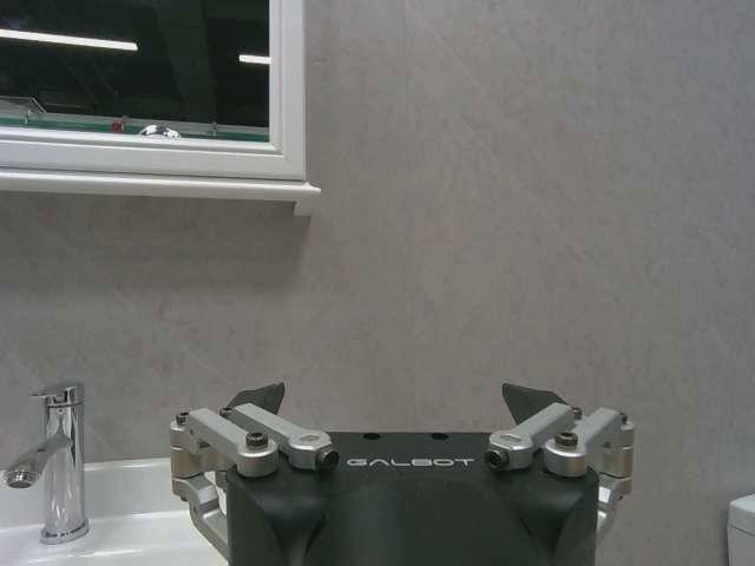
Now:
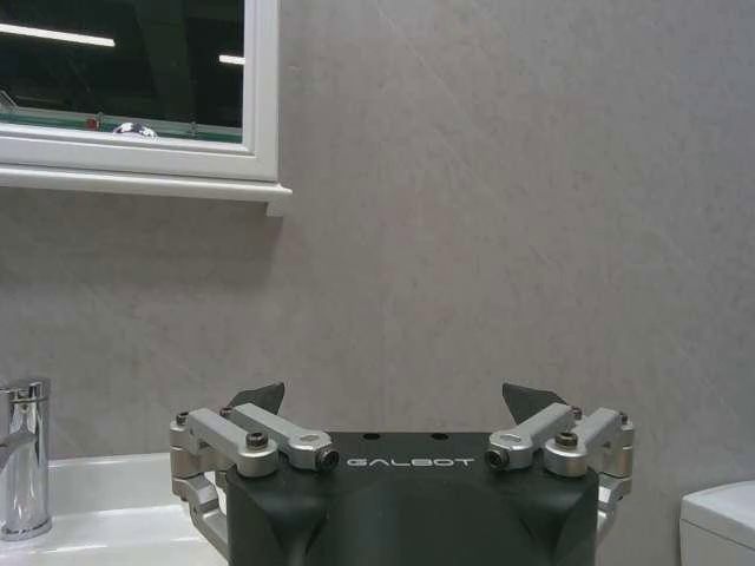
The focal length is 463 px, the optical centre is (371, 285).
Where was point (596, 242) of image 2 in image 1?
[633, 235]
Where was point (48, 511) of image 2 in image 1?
[85, 513]
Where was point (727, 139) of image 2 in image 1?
out of view
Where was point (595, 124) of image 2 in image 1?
[631, 112]
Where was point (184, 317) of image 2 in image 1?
[213, 320]
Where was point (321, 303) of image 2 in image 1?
[350, 303]
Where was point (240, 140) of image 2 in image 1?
[267, 140]
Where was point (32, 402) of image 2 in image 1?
[67, 407]
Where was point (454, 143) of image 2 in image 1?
[484, 136]
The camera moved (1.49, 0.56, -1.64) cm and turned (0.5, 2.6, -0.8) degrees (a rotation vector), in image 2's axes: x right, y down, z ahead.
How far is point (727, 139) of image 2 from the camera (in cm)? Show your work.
Match in image 1: out of view, so can't triangulate
Depth by eye ≈ 101.1 cm
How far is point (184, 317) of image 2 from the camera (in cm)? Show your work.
Match in image 1: (213, 320)
Lens distortion: small
Without the rotation = (213, 320) rotated by (-0.5, -2.6, 0.8) degrees = (189, 322)
Disparity in x = 189 - 184 = 5 px, too small to triangulate
Depth by eye ≈ 69.3 cm
